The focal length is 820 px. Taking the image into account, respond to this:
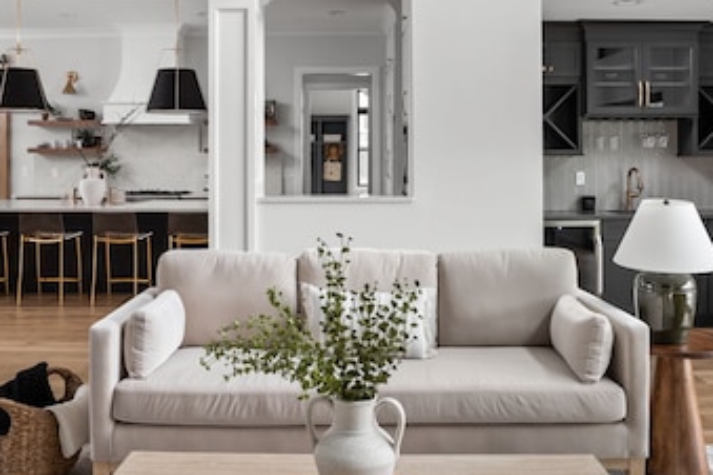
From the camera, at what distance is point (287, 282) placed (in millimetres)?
3587

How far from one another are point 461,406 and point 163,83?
4.99 meters

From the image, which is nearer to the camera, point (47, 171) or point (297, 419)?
point (297, 419)

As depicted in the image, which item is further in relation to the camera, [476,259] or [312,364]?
[476,259]

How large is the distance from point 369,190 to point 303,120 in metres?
1.17

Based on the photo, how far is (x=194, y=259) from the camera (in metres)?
3.60

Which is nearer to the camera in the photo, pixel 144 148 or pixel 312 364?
pixel 312 364

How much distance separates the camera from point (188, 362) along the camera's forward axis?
328 centimetres

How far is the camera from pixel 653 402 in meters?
3.29

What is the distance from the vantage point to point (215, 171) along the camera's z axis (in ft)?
15.4

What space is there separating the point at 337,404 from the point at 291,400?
1162 mm

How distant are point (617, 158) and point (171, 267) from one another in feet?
13.7

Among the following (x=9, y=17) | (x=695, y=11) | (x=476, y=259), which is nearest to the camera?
(x=476, y=259)

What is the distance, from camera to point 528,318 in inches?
141

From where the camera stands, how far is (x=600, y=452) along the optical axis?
9.93 feet

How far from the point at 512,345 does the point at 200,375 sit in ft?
4.41

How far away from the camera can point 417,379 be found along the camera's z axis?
3075 mm

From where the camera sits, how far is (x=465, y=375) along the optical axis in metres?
3.12

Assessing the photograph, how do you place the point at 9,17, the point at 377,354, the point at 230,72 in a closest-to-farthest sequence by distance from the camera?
the point at 377,354
the point at 230,72
the point at 9,17

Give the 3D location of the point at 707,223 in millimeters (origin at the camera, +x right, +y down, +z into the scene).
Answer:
(2513, -104, 5873)

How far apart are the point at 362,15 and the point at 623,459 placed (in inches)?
222

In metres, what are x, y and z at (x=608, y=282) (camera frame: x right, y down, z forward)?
(1.81, 0.32, 5.94)

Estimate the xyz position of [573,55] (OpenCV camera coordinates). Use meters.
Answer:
(1.64, -1.38, 6.10)
